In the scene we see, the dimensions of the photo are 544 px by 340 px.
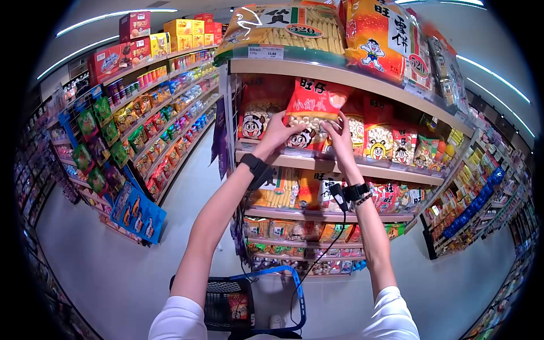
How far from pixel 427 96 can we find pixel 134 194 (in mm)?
1964

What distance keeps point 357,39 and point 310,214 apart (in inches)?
25.89

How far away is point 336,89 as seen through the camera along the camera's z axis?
0.382 metres

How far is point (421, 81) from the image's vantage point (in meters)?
0.317

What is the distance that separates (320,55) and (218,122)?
31.2 centimetres

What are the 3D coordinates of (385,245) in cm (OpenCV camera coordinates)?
(23.3, 15.7, 31.5)

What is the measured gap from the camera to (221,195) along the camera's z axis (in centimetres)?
32.0

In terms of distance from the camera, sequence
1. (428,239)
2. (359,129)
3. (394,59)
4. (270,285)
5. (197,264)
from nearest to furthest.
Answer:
(197,264) < (394,59) < (359,129) < (270,285) < (428,239)

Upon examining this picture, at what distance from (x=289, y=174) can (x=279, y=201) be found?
122 mm

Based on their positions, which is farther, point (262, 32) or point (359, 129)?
point (359, 129)

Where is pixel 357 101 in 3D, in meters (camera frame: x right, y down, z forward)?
(0.248, -0.235, 0.483)

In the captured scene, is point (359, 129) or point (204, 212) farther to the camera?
point (359, 129)

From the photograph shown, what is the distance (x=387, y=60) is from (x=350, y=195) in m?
0.355

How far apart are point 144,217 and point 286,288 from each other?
146.9cm

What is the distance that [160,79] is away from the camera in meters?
1.360

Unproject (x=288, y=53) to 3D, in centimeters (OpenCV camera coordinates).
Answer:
(2.0, -28.5, 33.8)

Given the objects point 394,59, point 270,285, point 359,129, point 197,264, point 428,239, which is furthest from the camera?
point 428,239

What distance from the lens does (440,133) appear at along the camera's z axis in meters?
0.538

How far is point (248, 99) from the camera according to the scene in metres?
0.500

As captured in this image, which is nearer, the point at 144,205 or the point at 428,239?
the point at 144,205

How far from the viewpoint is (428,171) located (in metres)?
0.512

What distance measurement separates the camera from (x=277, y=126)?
1.294 feet

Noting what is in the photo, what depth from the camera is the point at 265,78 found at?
1.605 ft
